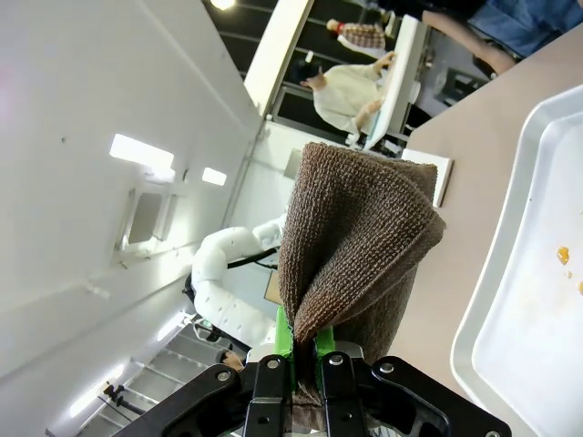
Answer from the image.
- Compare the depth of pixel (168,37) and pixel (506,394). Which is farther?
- pixel (168,37)
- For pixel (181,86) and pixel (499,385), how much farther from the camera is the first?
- 257 cm
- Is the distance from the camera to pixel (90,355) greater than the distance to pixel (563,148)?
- yes
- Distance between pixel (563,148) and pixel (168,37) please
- 283 cm
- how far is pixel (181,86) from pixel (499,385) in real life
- 323 cm
